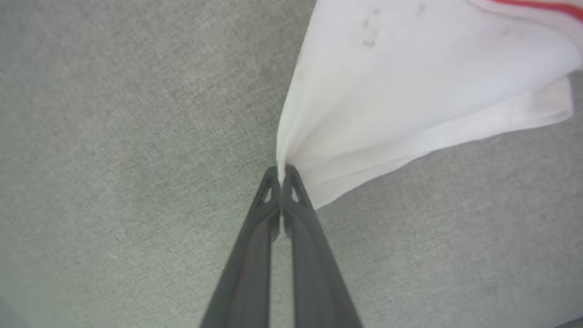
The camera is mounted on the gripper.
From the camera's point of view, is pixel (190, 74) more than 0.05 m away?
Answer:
yes
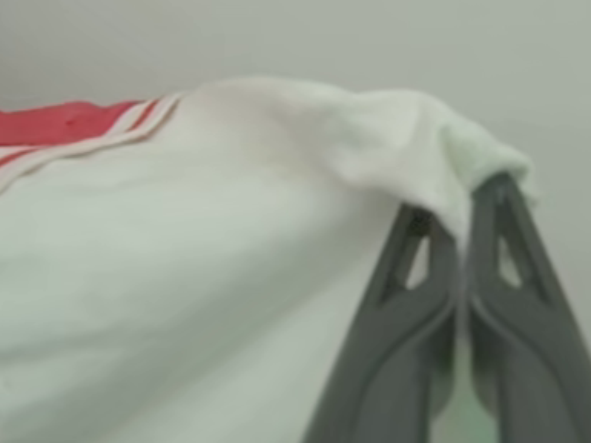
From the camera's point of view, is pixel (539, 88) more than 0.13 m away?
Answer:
yes
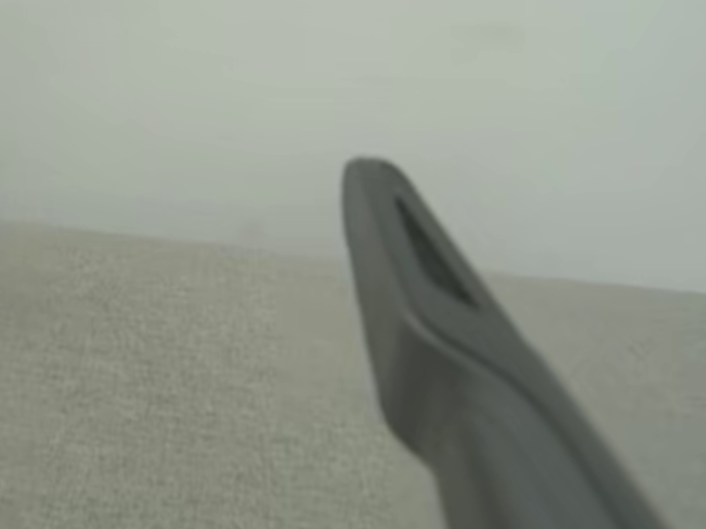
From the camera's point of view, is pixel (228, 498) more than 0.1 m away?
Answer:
yes
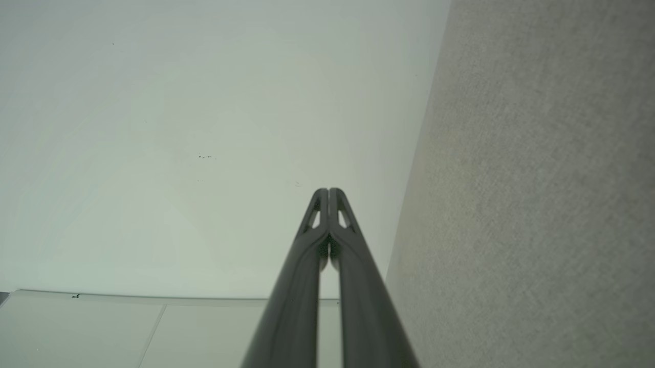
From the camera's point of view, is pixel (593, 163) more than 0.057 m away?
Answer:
yes
